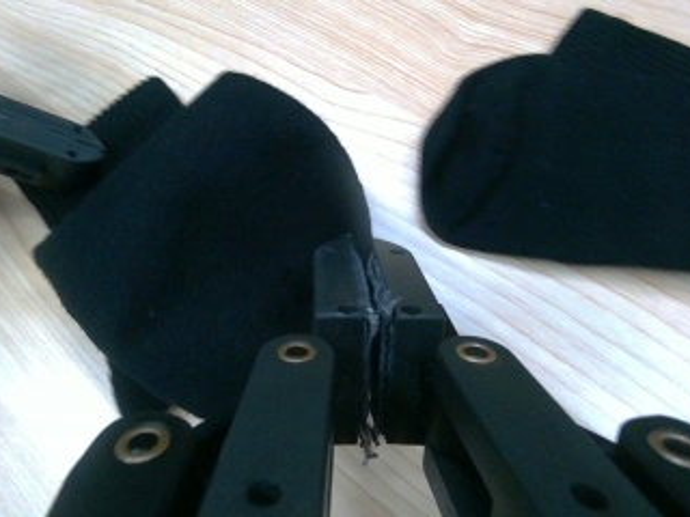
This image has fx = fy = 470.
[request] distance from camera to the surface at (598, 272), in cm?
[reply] 15.6
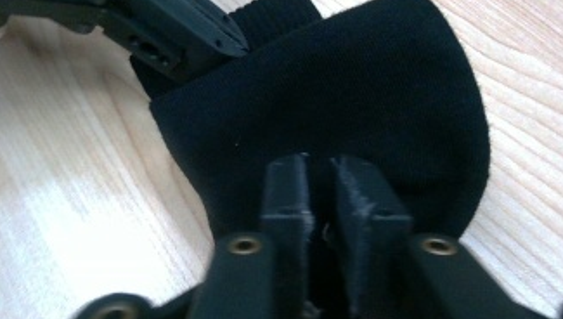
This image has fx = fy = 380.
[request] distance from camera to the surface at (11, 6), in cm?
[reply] 9.5
